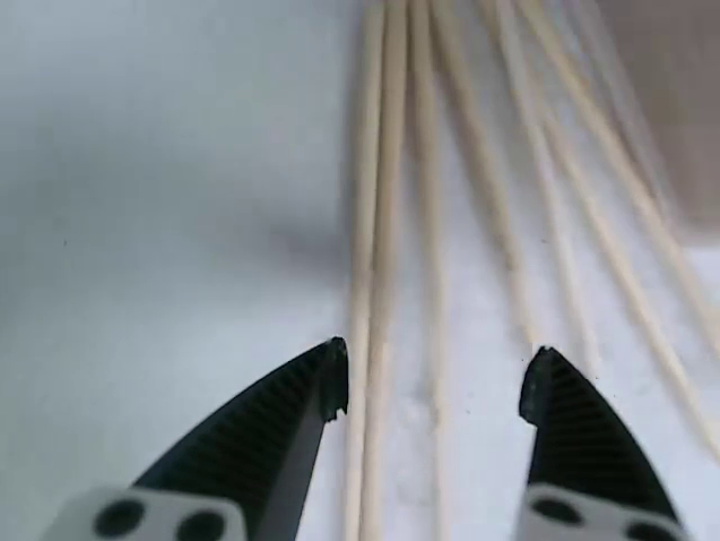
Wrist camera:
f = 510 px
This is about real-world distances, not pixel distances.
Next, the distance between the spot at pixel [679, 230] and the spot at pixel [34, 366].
221 millimetres
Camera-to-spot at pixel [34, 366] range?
156 millimetres
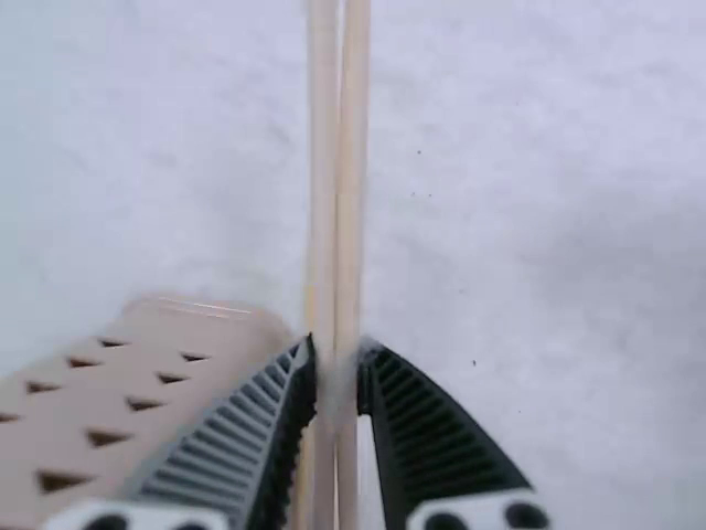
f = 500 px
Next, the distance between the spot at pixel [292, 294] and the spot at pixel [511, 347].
90 millimetres
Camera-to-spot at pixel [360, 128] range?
178 millimetres
